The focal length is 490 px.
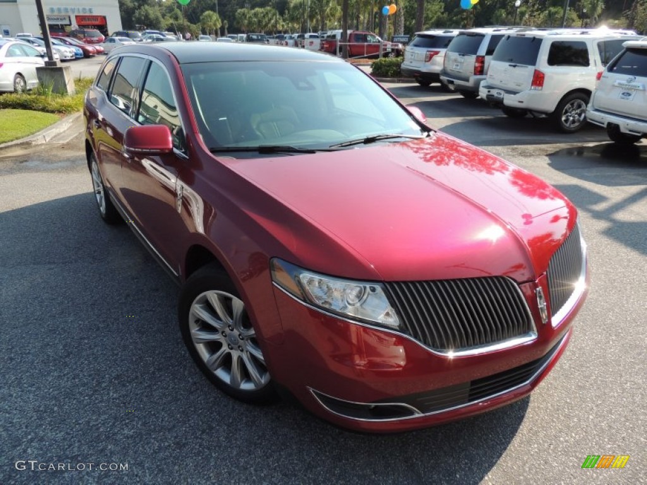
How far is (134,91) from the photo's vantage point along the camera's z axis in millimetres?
3836

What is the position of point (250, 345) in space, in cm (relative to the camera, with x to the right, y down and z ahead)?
(-36, 51, 246)

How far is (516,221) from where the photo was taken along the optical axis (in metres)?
2.34

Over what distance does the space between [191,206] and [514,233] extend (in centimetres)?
165

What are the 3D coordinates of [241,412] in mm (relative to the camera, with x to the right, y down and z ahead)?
(-428, 892, 2576)

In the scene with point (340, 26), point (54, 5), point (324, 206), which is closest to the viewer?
point (324, 206)

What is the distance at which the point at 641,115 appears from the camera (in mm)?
7742

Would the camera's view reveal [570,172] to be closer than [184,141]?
No

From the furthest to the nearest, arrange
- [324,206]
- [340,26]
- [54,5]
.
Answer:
[340,26] → [54,5] → [324,206]

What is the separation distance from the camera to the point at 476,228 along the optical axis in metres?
2.21

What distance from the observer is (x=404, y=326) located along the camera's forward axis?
1.93m

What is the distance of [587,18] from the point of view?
61062 mm

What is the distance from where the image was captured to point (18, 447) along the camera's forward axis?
232 centimetres

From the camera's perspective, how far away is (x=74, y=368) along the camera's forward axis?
2.89 meters

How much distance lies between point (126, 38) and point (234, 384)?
165 feet

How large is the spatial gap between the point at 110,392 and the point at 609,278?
3.88 metres

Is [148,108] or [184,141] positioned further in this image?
[148,108]

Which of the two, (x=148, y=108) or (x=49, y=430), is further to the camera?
(x=148, y=108)

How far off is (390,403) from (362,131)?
1994mm

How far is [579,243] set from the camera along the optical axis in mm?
2705

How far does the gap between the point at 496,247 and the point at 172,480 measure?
1755 mm

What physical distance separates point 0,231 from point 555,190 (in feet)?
16.5

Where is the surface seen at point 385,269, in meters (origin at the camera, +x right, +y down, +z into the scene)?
(0.25, 0.11, 1.96)
